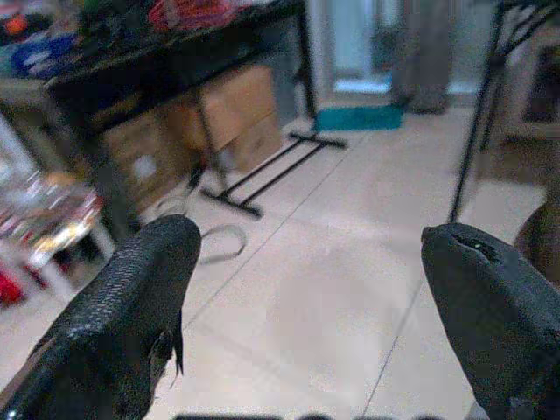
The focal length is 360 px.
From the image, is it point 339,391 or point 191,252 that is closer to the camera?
point 191,252

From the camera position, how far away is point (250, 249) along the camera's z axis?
4.256ft

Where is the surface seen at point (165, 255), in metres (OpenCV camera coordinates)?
(-0.025, 0.010, 0.075)

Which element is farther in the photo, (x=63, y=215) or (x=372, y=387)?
(x=63, y=215)

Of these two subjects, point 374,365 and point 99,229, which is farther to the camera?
point 99,229

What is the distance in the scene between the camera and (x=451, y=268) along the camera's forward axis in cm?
8.5

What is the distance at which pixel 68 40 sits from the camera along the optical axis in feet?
4.040

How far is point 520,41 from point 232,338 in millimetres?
1130

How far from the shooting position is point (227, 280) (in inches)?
47.18

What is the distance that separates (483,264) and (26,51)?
1527 mm

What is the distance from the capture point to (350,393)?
86.2 cm

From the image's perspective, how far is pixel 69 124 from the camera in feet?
3.333

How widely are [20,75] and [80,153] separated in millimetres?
302

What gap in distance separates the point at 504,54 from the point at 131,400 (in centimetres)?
121.0

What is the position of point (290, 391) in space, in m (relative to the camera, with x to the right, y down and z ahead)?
(0.011, 0.452, 0.886)

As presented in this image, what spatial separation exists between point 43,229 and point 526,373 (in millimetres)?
1261

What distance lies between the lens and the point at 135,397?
0.068 m

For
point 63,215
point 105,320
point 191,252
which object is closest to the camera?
point 105,320

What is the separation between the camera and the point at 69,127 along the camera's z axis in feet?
3.342

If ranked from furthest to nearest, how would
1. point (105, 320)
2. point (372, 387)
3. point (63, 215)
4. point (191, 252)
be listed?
point (63, 215)
point (372, 387)
point (191, 252)
point (105, 320)

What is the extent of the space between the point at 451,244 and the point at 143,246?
71mm

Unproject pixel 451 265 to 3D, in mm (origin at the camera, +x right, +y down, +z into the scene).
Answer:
(39, 13, 84)

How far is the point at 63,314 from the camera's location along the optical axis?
62 mm
